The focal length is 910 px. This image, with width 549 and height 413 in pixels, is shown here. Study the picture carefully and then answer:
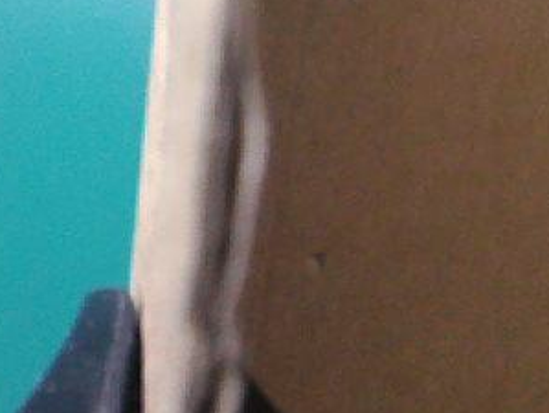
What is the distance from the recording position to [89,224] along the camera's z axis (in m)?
0.456

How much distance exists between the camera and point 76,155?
45.1 centimetres

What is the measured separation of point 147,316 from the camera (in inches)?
4.21

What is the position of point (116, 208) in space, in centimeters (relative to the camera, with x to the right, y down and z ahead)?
(-7.7, 0.1, 44.4)

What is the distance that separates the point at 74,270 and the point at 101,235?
0.096 ft

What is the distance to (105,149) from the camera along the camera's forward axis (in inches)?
17.34

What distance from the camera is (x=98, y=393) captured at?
0.293 feet

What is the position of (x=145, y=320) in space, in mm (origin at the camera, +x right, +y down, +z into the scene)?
(-15, 13, 107)

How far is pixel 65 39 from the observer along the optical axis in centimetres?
44.1

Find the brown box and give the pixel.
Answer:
(445, 90)

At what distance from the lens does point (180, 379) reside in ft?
0.307

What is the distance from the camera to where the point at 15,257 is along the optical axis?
490 mm
